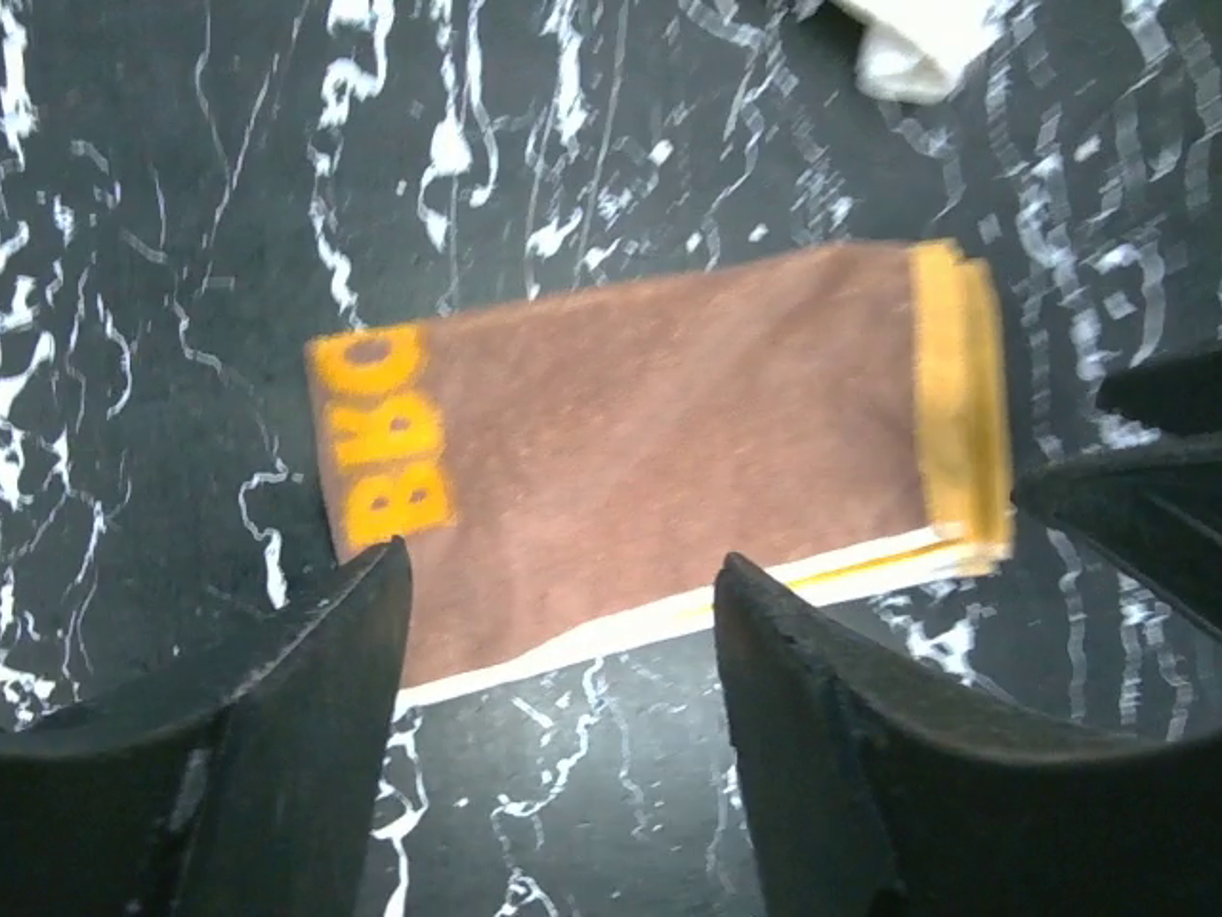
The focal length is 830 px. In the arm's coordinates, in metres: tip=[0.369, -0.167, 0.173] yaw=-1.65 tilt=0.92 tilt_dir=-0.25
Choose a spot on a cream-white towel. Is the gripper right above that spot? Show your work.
Cream-white towel: pixel (928, 52)
Going straight down, the gripper lands at: (479, 530)
Offset right in the picture ≈ 0.164 m
Offset up in the picture ≈ 0.176 m
Picture right, in the arm's axes = (cos(yaw), sin(yaw)) = (cos(-1.65), sin(-1.65)) = (-0.079, -0.997)
Picture up, in the arm's axes = (-sin(yaw), cos(yaw)) = (0.997, -0.079)
Move = offset right × picture right + offset up × picture up = 0.164 × (-0.079, -0.997) + 0.176 × (0.997, -0.079) = (0.163, -0.177) m
Target = tip + move = (0.369, -0.167) + (0.163, -0.177) = (0.532, -0.344) m
Distance to move = √(0.163² + (-0.177)²) = 0.241 m
Lined up (within 0.02 m)? 0.241 ≥ 0.02, so no
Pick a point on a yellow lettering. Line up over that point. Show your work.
Yellow lettering: pixel (400, 505)
Going straight down, the gripper lands at: (479, 530)
Offset right in the picture ≈ -0.027 m
Offset up in the picture ≈ 0.009 m
Picture right, in the arm's axes = (cos(yaw), sin(yaw)) = (cos(-1.65), sin(-1.65)) = (-0.079, -0.997)
Picture up, in the arm's axes = (-sin(yaw), cos(yaw)) = (0.997, -0.079)
Move = offset right × picture right + offset up × picture up = -0.027 × (-0.079, -0.997) + 0.009 × (0.997, -0.079) = (0.011, 0.026) m
Target = tip + move = (0.369, -0.167) + (0.011, 0.026) = (0.380, -0.141) m
Distance to move = √(0.011² + 0.026²) = 0.028 m
Lined up before moving (within 0.02 m)? 0.028 ≥ 0.02, so no
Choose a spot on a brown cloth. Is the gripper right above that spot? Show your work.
Brown cloth: pixel (590, 438)
Going straight down, the gripper lands at: (479, 530)
Offset right in the picture ≈ 0.040 m
Offset up in the picture ≈ 0.032 m
Picture right, in the arm's axes = (cos(yaw), sin(yaw)) = (cos(-1.65), sin(-1.65)) = (-0.079, -0.997)
Picture up, in the arm's axes = (-sin(yaw), cos(yaw)) = (0.997, -0.079)
Move = offset right × picture right + offset up × picture up = 0.040 × (-0.079, -0.997) + 0.032 × (0.997, -0.079) = (0.029, -0.042) m
Target = tip + move = (0.369, -0.167) + (0.029, -0.042) = (0.398, -0.209) m
Distance to move = √(0.029² + (-0.042)²) = 0.051 m
Lined up (within 0.02 m)? 0.051 ≥ 0.02, so no
